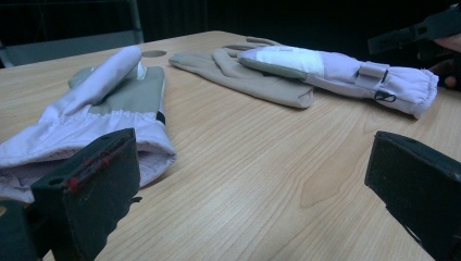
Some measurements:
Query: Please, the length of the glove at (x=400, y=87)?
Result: Looks like 8.2 inches.
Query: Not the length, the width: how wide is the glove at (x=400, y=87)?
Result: I'd put it at 2.0 inches.
